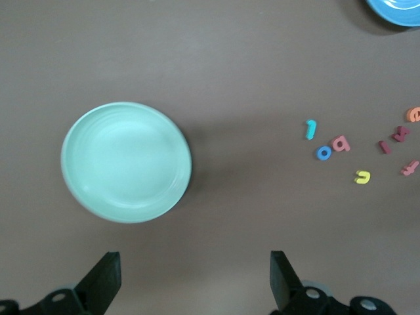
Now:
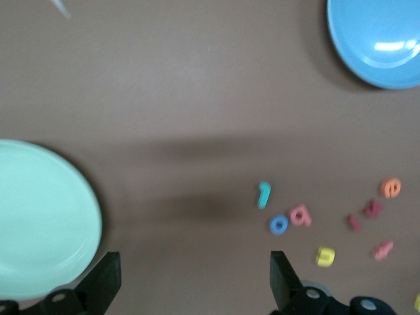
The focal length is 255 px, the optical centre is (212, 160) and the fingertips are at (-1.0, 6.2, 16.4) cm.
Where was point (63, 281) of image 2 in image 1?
[162, 211]
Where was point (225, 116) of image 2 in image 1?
[276, 67]
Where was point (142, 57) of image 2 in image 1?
[210, 25]
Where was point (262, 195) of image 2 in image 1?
[309, 130]
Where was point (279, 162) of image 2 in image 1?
[322, 101]
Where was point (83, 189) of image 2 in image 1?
[176, 134]
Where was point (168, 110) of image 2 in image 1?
[232, 67]
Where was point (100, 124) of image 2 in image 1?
[182, 83]
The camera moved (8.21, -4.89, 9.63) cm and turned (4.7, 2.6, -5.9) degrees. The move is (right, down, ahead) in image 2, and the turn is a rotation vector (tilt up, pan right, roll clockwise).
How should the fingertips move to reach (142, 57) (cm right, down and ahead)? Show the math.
In image 1: (210, 25)
Lens distortion: small
With the camera's turn undone = (210, 25) rotated by (-4.7, -2.6, 5.9) degrees = (211, 51)
Disparity in x = 211 - 142 = 69 px
Pixels from centre = 211 - 212 = -1 px
Depth = (focal length * move right - pixels from centre * move ahead) / disparity = (255 * 8.21 - (-1) * 9.63) / 69 = (2093.55 - (-9.63)) / 69 = 2103.18 / 69 = 30.5 cm
Right of the camera = (x - centre x) * depth / focal length = (142 - 212) * 30.5 / 255 = -8.4 cm
Down from the camera = (y - centre y) * depth / focal length = (57 - 160) * 30.5 / 255 = -12.3 cm
From the fingertips = (right, down, depth) - fingertips = (-8.4, -12.3, 30.5) - (-1.0, 6.2, 16.4) = (-7.4, -18.5, 14.1) cm
Would closing now pinch that exact spot? no
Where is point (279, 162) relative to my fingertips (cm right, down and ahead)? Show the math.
In image 1: (322, 101)
Lens distortion: small
With the camera's turn undone = (322, 101) rotated by (-4.7, -2.6, 5.9) degrees = (311, 134)
Disparity in x = 311 - 279 = 32 px
Pixels from centre = 311 - 212 = 99 px
Depth = (focal length * move right - pixels from centre * move ahead) / disparity = (255 * 8.21 - 99 * 9.63) / 32 = (2093.55 - 953.37) / 32 = 1140.18 / 32 = 35.6 cm
Right of the camera = (x - centre x) * depth / focal length = (279 - 212) * 35.6 / 255 = 9.4 cm
Down from the camera = (y - centre y) * depth / focal length = (162 - 160) * 35.6 / 255 = 0.3 cm
From the fingertips = (right, down, depth) - fingertips = (9.4, 0.3, 35.6) - (-1.0, 6.2, 16.4) = (10.4, -5.9, 19.2) cm
Would closing now pinch that exact spot? no
